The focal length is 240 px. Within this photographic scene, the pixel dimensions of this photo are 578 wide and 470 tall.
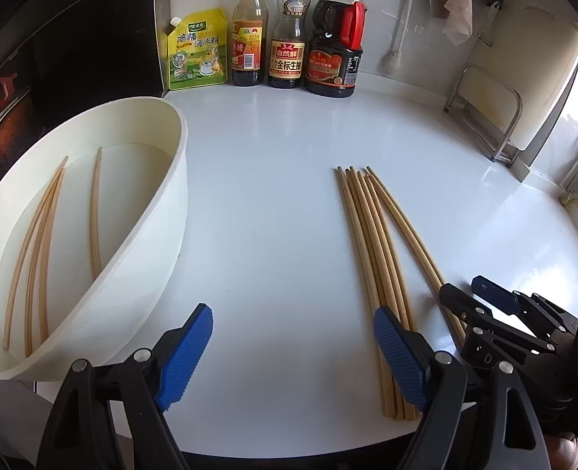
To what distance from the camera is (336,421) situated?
11.7cm

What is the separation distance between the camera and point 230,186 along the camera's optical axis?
228 mm

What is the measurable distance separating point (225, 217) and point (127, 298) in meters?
0.119

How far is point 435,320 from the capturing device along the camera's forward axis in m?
0.161

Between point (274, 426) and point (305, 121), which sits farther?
point (305, 121)

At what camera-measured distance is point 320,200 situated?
22.5cm

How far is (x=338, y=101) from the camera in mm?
385

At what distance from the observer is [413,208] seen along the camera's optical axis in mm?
233

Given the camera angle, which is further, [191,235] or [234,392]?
[191,235]

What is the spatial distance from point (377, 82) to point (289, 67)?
218 millimetres

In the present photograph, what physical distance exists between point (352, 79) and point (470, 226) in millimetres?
326

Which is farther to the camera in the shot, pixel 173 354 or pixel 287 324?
pixel 287 324

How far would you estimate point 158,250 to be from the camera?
12.0 cm

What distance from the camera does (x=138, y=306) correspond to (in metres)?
0.114

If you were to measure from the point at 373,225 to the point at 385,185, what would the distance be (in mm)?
74

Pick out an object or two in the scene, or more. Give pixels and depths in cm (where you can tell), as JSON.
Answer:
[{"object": "metal rack", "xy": [487, 113]}, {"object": "white oval tub", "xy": [148, 231], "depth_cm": 10.0}, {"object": "yellow seasoning pouch", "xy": [197, 50], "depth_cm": 35.2}]

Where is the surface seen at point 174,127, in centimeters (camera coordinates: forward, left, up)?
(17.2, 9.6, 9.0)

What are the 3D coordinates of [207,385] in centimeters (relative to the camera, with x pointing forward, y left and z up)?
(12.5, 5.2, -9.4)
